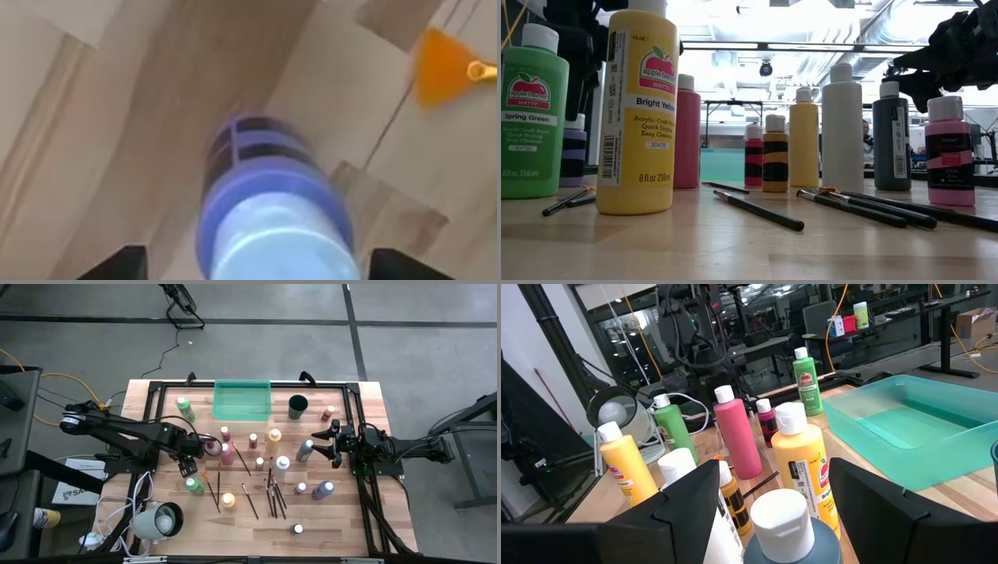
In the comparison between the orange fan brush @ (483, 73) and the white cap @ (284, 270), the closer to the camera is the white cap.
Of the spot at pixel (199, 46) and the spot at pixel (254, 215), the one with the larger depth is the spot at pixel (199, 46).
The orange fan brush @ (483, 73) and the white cap @ (284, 270) are 12.3 cm apart.
